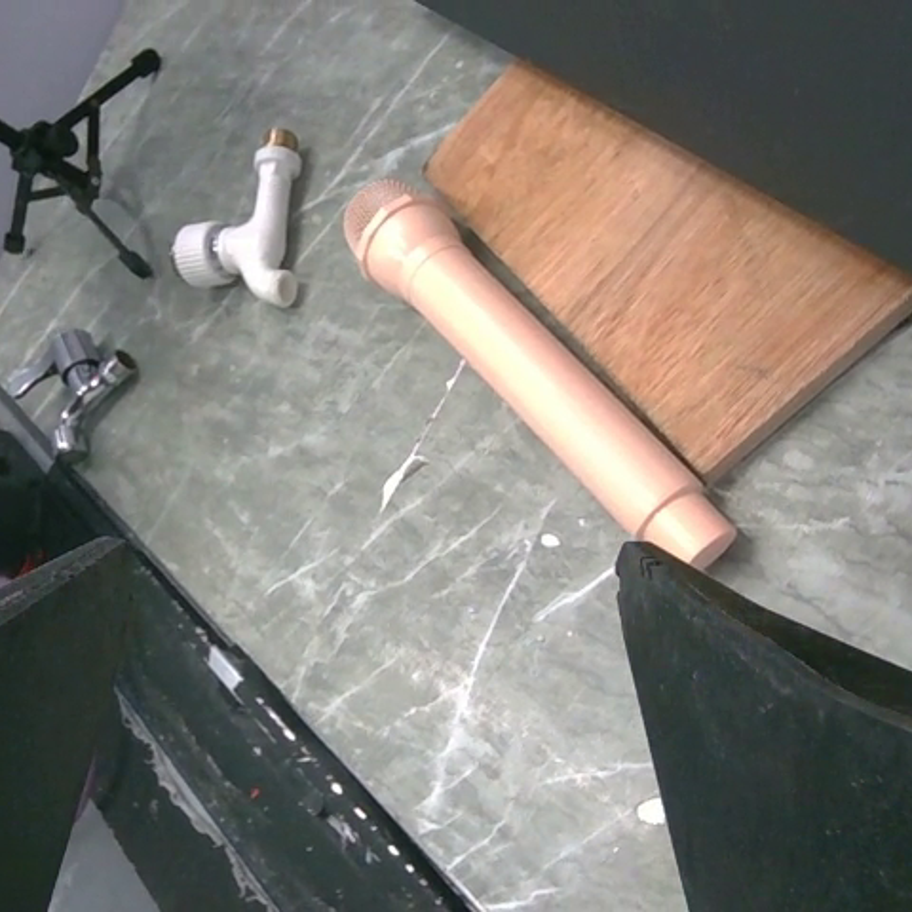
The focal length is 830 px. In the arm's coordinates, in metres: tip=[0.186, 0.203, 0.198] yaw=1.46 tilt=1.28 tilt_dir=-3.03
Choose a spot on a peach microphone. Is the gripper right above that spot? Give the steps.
Peach microphone: pixel (527, 367)
Going straight down, the gripper lands at: (701, 649)
Error right in the image ≈ -0.045 m
Error up in the image ≈ 0.110 m
Image right, in the arm's axes = (cos(yaw), sin(yaw)) = (cos(1.46), sin(1.46)) = (0.111, 0.994)
Image up, in the arm's axes = (-sin(yaw), cos(yaw)) = (-0.994, 0.111)
Move = error right × image right + error up × image up = -0.045 × (0.111, 0.994) + 0.110 × (-0.994, 0.111) = (-0.114, -0.033) m
New position = tip + move = (0.186, 0.203) + (-0.114, -0.033) = (0.072, 0.170) m
Distance to move = √((-0.114)² + (-0.033)²) = 0.119 m
Lined up (within 0.02 m)? 0.119 ≥ 0.02, so no
